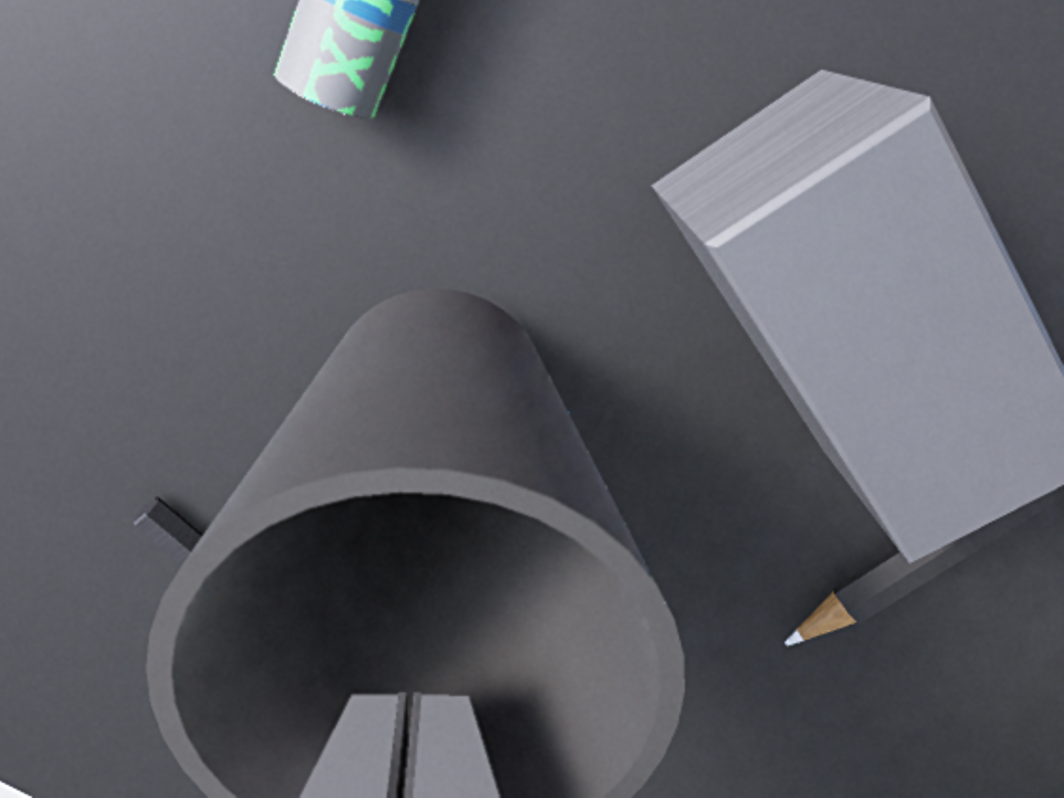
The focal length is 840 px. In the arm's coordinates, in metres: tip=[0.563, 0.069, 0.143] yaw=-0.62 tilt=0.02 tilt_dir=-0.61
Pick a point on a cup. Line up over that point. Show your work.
Cup: pixel (421, 574)
Where the gripper would land: (430, 470)
Gap right in the image ~ -0.001 m
Gap up in the image ~ -0.006 m
Image right, in the arm's axes = (cos(yaw), sin(yaw)) = (cos(-0.62), sin(-0.62)) = (0.814, -0.581)
Image up, in the arm's axes = (-sin(yaw), cos(yaw)) = (0.581, 0.814)
Move = gap right * image right + gap up * image up = -0.001 * (0.814, -0.581) + (-0.006) * (0.581, 0.814) = (-0.004, -0.004) m
New position = tip + move = (0.563, 0.069) + (-0.004, -0.004) = (0.559, 0.065) m
Distance to move = sqrt((-0.004)**2 + (-0.004)**2) = 0.006 m
Lined up before the move (within 0.02 m)? 0.006 < 0.02, so yes
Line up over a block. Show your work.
Block: pixel (881, 304)
Where the gripper would land: (430, 470)
Gap right in the image ~ 0.071 m
Gap up in the image ~ 0.052 m
Image right, in the arm's axes = (cos(yaw), sin(yaw)) = (cos(-0.62), sin(-0.62)) = (0.814, -0.581)
Image up, in the arm's axes = (-sin(yaw), cos(yaw)) = (0.581, 0.814)
Move = gap right * image right + gap up * image up = 0.071 * (0.814, -0.581) + 0.052 * (0.581, 0.814) = (0.088, 0.001) m
New position = tip + move = (0.563, 0.069) + (0.088, 0.001) = (0.651, 0.070) m
Distance to move = sqrt(0.088**2 + 0.001**2) = 0.088 m
Lined up before the move (within 0.02 m)? 0.088 >= 0.02, so no
